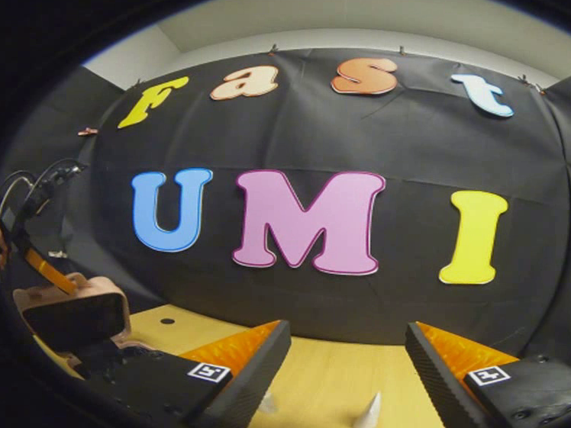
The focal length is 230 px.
How much extra distance from the camera does the surface at (187,265) have compared with the surface at (504,229)? A rough figure will do. Spell it out.
thirty-one centimetres

What distance separates the surface at (403,318) from the surface at (242,199)? A rough figure will do. Spell it out.
fifty-eight centimetres

Need to know the nearer one: the surface at (242,199) or the surface at (395,168).
the surface at (395,168)

Distance of the surface at (403,318) from camera < 23 centimetres?
no

Let me know whether the surface at (321,205) is farther from the camera than 40 centimetres.
yes

The surface at (187,265) from the surface at (395,168), distance? A rough figure will do. Spell it out.
seventy-one centimetres

